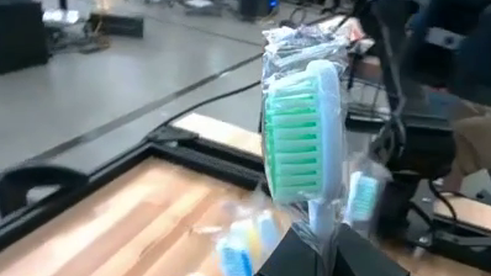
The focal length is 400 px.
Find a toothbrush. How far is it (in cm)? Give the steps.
Position in the image: (304, 126)
Edges: (265, 149), (342, 149)
Size in the image = 342 − 265 = 77 px
Real size ≈ 1.7 cm
Depth = focal length × real size ÷ size in the image = 400 × 1.7 ÷ 77 = 8.8 cm
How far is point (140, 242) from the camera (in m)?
0.461
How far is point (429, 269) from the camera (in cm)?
50.5
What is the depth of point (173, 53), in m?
4.106
